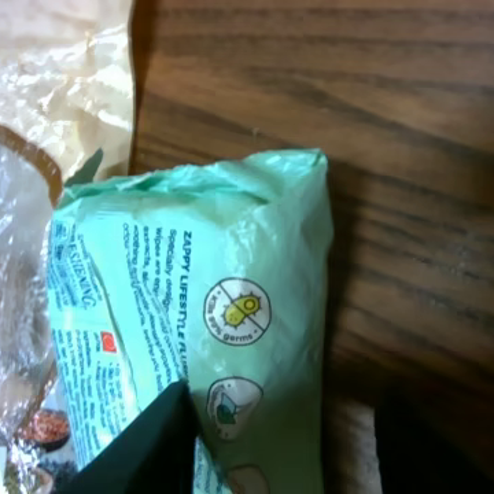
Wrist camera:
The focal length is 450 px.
Is the teal snack packet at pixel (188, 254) within 2 cm of the gripper's line of approach?
Nope

